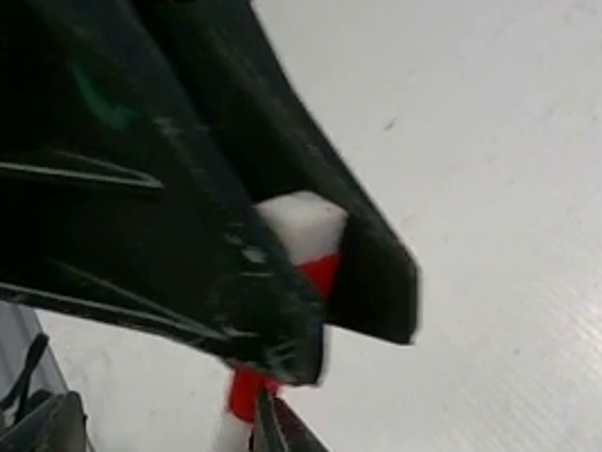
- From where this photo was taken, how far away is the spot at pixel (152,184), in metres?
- 0.139 m
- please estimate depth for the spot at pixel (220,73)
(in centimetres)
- 15.2 cm
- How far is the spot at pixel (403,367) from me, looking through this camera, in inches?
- 20.6 in
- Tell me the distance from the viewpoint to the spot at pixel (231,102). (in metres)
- 0.151 m
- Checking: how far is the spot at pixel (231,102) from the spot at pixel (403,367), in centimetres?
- 39.3 cm
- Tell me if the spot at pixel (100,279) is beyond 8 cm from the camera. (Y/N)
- Y
